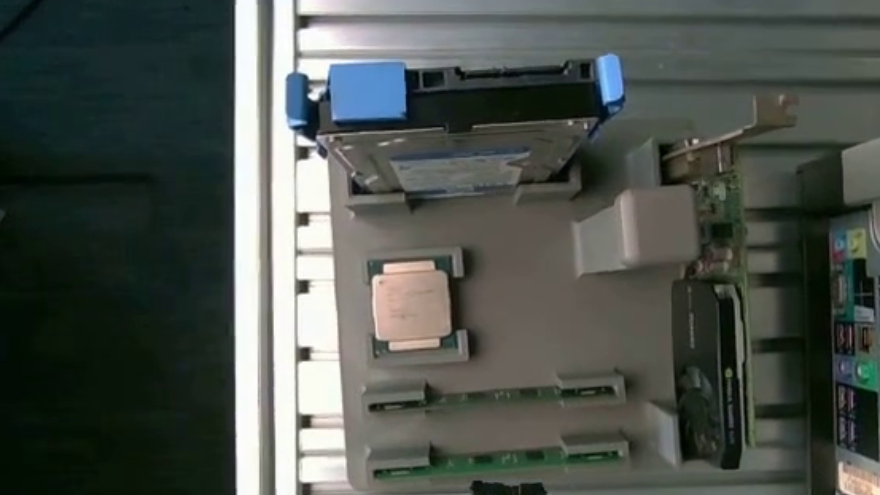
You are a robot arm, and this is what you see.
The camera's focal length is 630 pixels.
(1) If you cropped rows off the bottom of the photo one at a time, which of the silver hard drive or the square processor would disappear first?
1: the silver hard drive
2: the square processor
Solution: 2
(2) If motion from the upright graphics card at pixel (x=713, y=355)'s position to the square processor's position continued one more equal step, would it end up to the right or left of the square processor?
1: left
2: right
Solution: 1
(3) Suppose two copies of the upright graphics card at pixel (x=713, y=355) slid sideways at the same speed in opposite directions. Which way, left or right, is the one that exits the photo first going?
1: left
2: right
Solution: 2
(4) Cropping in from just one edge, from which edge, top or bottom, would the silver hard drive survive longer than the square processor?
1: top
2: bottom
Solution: 2
